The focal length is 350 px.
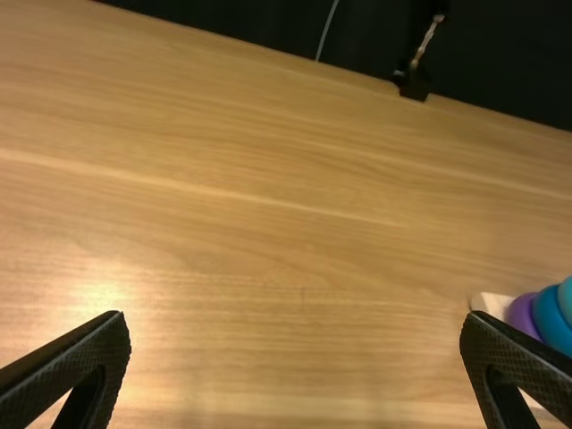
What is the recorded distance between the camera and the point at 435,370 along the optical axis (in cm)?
23.4

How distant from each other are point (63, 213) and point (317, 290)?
0.187 metres

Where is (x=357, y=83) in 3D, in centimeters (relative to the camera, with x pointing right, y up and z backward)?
(10.9, 20.5, -55.3)

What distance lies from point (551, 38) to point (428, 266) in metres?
0.615

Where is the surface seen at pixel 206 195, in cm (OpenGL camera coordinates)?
(-6.9, 1.4, -29.1)

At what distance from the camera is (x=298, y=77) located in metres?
0.509

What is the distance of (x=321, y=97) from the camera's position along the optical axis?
1.575ft

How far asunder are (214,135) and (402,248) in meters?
0.213

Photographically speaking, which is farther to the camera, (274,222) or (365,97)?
(365,97)

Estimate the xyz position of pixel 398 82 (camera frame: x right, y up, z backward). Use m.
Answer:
(0.181, 0.216, -0.578)

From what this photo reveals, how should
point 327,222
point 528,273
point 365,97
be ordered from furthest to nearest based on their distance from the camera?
point 365,97 → point 528,273 → point 327,222

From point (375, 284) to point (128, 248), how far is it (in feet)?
0.601

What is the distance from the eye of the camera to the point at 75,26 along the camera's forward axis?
43.5cm

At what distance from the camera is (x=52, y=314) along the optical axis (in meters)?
0.194

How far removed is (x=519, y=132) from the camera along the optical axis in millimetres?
597

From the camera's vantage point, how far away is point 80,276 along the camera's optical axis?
214 millimetres

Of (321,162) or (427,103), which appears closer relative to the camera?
(321,162)

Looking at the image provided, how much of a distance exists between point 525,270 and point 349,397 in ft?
0.786

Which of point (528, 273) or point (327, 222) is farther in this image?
point (528, 273)

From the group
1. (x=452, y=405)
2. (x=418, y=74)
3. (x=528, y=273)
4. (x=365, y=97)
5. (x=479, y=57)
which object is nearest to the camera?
(x=452, y=405)

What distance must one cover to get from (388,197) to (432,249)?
0.069m

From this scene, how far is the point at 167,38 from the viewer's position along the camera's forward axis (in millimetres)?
482

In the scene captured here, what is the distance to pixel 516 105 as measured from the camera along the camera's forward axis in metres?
0.721
